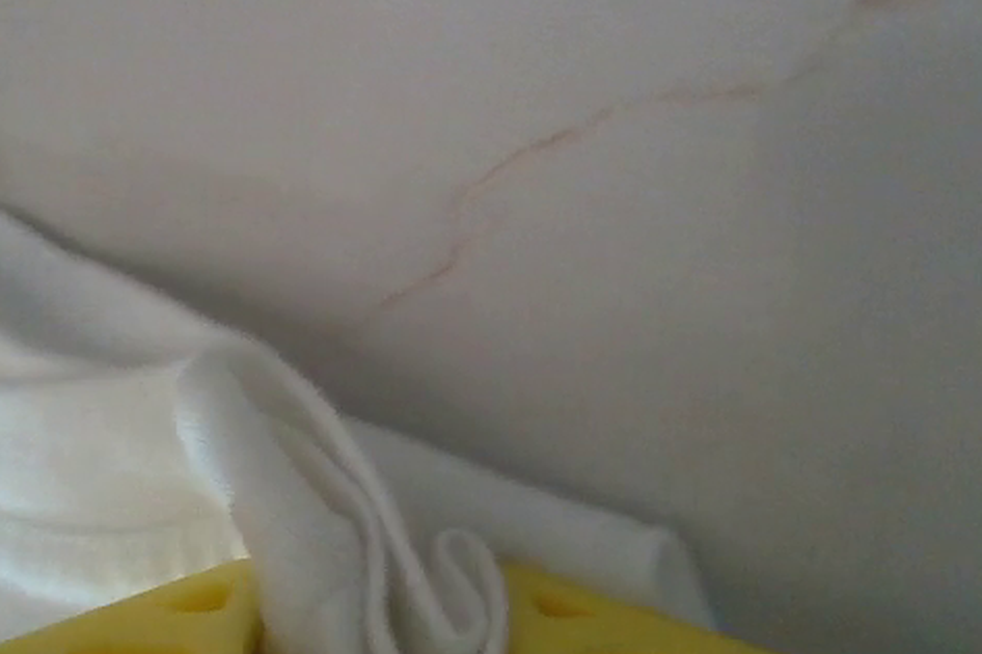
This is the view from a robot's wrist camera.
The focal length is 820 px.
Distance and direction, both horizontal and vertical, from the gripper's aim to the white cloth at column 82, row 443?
Move 0.041 m to the left and 0.006 m up to align with the white cloth.
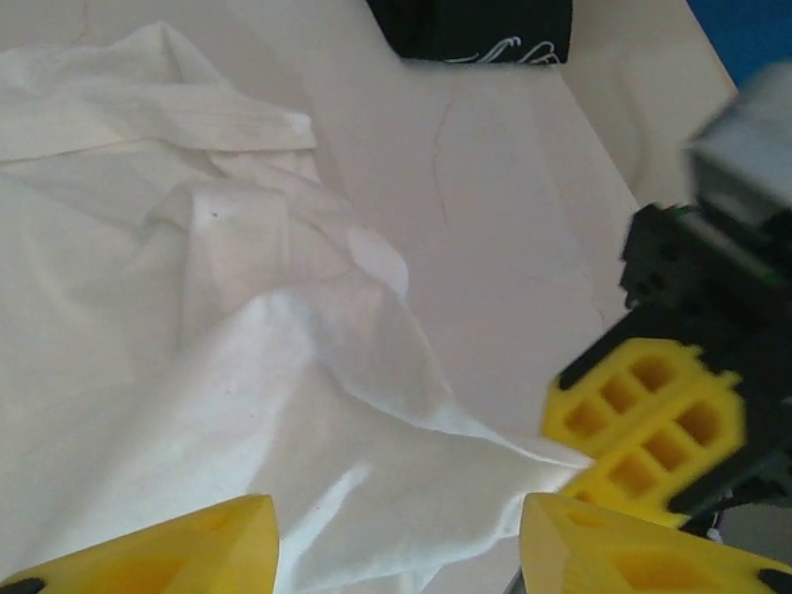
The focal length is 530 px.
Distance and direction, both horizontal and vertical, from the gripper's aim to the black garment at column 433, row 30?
Move 0.030 m to the right and 0.101 m up to align with the black garment.
